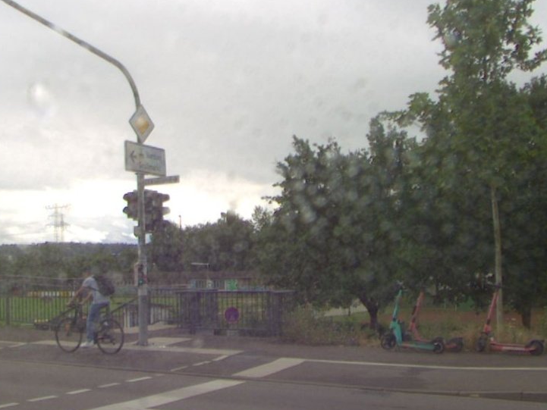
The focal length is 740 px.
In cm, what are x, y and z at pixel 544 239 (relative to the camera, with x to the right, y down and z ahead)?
(1352, 179, 3998)

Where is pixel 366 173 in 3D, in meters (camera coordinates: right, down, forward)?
(5.45, -1.74, 46.74)

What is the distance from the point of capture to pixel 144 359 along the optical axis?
44.1ft

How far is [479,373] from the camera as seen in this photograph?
1170cm

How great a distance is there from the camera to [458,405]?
31.3 feet

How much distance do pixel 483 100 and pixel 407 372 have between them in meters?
5.86

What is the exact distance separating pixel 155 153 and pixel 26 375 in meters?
6.26

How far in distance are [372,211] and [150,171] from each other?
34561mm

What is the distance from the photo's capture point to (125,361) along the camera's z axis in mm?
13110

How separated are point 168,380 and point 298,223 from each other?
101 feet

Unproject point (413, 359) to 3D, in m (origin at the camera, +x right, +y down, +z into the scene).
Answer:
(2.39, 2.59, 13.18)

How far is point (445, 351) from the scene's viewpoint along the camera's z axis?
45.3 ft

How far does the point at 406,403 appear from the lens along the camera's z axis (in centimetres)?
938

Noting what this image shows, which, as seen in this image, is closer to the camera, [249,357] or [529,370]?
[529,370]

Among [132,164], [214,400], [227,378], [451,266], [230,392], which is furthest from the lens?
[451,266]

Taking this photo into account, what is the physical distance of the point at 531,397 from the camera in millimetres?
9647

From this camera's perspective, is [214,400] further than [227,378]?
No

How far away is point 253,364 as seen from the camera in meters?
12.8

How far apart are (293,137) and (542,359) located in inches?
1208

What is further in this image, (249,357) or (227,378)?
(249,357)

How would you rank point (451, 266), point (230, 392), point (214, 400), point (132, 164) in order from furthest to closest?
point (451, 266) → point (132, 164) → point (230, 392) → point (214, 400)

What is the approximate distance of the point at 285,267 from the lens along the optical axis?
150 ft

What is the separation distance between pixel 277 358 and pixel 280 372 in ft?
5.18
